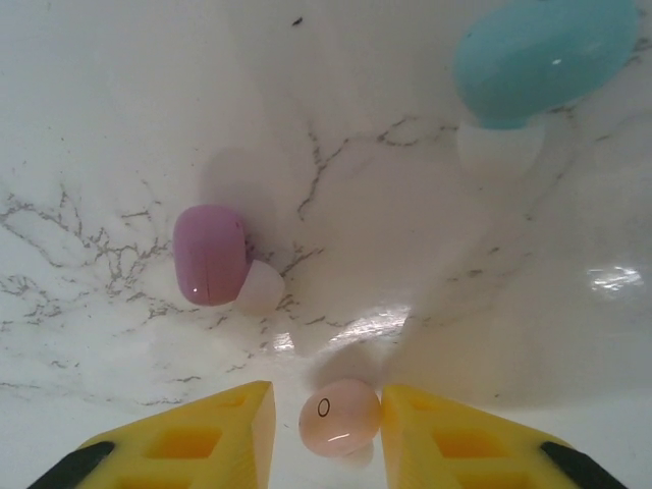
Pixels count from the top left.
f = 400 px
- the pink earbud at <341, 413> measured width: 1.9 centimetres
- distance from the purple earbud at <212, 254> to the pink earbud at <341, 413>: 4.6 centimetres
